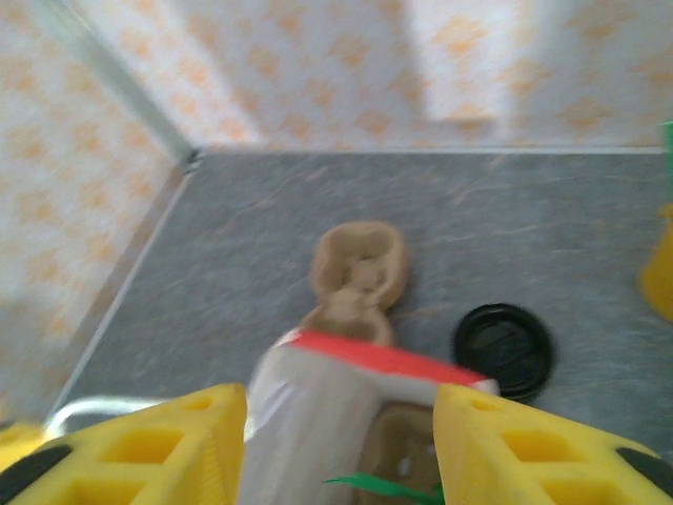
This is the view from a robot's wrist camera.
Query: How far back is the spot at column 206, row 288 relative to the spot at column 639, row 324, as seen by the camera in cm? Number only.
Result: 22.3
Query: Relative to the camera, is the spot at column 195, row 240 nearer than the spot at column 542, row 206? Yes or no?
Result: no
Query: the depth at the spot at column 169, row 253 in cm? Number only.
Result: 70.0
